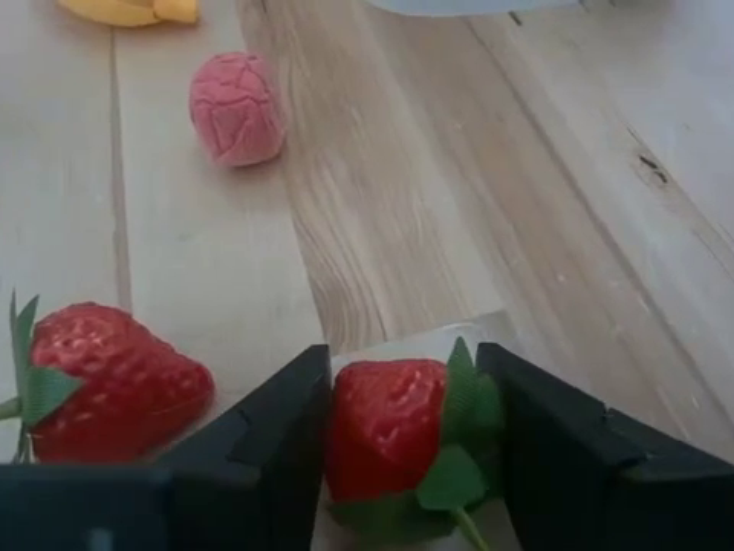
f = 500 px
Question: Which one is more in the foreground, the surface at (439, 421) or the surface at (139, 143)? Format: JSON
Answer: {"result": "surface at (439, 421)"}

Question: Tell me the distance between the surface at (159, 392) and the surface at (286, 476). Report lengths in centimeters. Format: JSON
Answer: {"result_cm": 3.9}

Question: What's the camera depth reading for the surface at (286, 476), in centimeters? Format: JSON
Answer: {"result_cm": 6.7}

